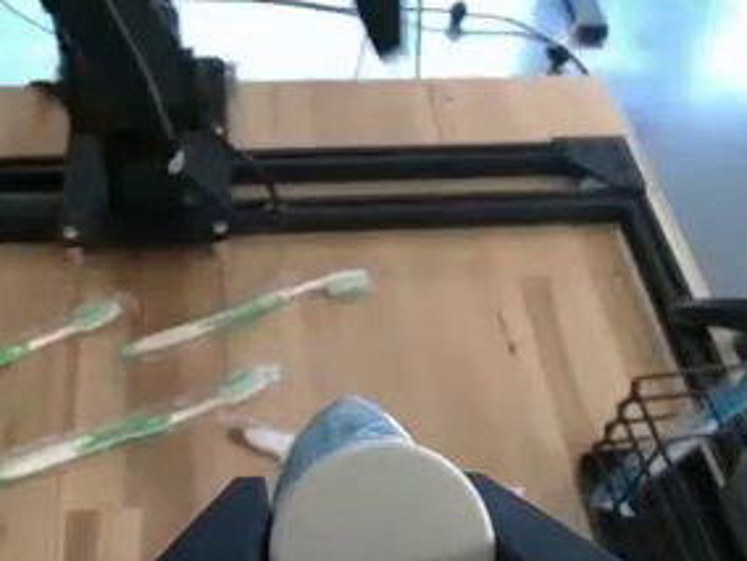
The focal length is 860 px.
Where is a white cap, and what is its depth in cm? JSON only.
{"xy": [382, 546], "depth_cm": 8.2}
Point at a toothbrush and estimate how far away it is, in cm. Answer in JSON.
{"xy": [345, 283], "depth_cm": 61.7}
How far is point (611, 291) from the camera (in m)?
0.625
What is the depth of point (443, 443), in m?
0.545
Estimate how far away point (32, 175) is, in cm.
66.0
